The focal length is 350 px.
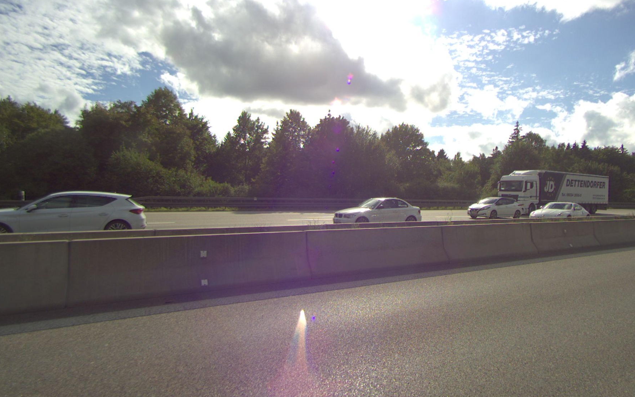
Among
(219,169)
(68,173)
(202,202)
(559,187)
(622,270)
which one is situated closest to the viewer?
(622,270)

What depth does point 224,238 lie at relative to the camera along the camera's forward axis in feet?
18.8

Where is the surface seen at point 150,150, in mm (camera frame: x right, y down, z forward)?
(-15788, -4345, 34040)

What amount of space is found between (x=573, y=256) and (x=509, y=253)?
1.60 m

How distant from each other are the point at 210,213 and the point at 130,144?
1990 centimetres

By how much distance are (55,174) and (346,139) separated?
2830cm

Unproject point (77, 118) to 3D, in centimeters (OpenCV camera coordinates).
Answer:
(-2191, -700, 3296)

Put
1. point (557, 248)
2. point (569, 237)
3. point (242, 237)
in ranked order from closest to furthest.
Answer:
1. point (242, 237)
2. point (557, 248)
3. point (569, 237)

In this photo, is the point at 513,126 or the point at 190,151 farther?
the point at 513,126

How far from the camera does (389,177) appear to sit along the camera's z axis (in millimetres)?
46474

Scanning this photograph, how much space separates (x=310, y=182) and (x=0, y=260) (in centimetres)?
3359

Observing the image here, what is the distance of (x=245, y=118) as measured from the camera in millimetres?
53999

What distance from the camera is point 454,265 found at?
24.0 feet

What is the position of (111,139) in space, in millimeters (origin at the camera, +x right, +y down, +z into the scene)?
(-18705, -5120, 32615)

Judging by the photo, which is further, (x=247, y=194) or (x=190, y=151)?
(x=190, y=151)

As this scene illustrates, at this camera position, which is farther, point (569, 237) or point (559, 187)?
point (559, 187)

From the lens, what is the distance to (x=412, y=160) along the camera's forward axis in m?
59.8

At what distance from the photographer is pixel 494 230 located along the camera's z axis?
9.06 meters

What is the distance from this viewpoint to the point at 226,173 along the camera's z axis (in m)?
49.5

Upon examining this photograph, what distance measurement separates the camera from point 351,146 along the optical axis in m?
42.0

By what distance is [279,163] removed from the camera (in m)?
38.7

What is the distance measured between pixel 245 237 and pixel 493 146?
8148cm

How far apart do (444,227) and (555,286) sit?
2.65 metres
